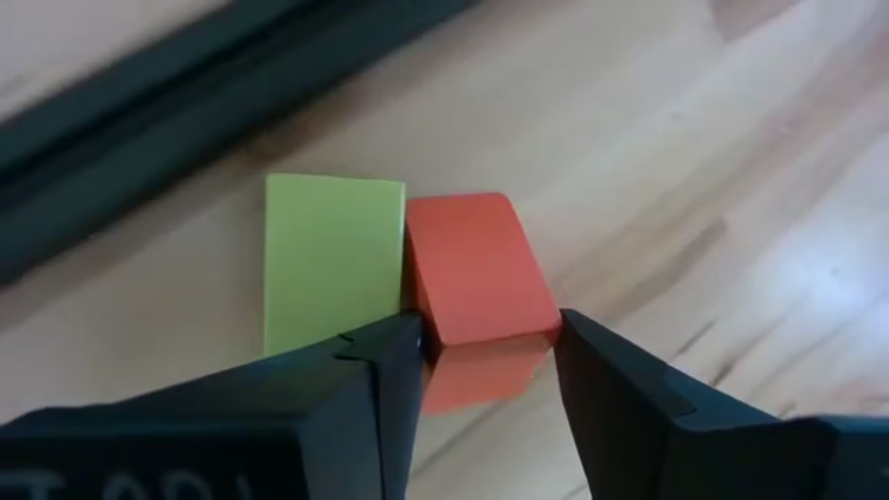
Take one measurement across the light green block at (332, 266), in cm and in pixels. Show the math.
Real size ≈ 2.7 cm
Endpoints: (264, 264), (401, 269)
Apparent size = √((401 - 264)² + (269 - 264)²) = 137 px
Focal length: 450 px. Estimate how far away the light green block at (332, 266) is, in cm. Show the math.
Distance from the camera = focal length × real size / apparent size = 450 × 2.7 / 137 = 8.9 cm
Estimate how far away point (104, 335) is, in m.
0.094
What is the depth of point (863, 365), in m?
0.172
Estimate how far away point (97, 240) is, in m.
0.091
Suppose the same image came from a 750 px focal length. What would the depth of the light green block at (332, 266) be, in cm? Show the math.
Distance from the camera = focal length × real size / apparent size = 750 × 2.7 / 137 = 14.8 cm
